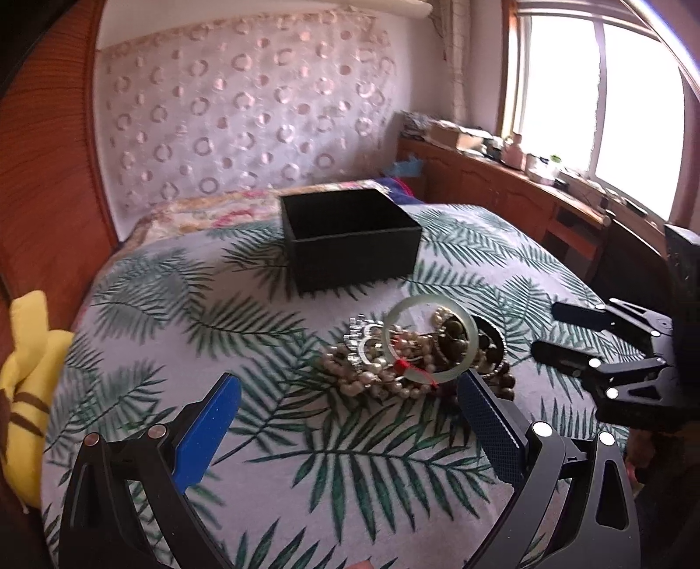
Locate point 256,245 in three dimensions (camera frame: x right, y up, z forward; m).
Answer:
(-0.119, 0.067, 0.324)

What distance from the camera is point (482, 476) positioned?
0.127m

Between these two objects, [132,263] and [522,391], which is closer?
[522,391]

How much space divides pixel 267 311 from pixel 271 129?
77.99 inches

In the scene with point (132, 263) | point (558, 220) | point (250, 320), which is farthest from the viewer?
point (558, 220)

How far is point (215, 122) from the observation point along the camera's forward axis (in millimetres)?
1458

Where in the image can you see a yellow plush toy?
[26, 381]

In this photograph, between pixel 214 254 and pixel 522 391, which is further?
pixel 214 254

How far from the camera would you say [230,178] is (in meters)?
1.776

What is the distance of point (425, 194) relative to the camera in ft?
6.259

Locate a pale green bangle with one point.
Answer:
(431, 336)

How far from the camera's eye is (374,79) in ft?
5.318

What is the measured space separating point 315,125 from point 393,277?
200.2 cm

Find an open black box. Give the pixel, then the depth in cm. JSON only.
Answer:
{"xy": [350, 236], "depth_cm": 22.8}

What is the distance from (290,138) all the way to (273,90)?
428mm

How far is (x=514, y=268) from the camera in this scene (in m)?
0.313

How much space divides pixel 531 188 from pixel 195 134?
218.8 cm

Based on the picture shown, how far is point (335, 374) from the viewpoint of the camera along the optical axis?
0.599 feet

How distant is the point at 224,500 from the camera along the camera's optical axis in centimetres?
11.1

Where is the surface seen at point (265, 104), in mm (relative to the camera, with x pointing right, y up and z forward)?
(-613, 1408, 1524)
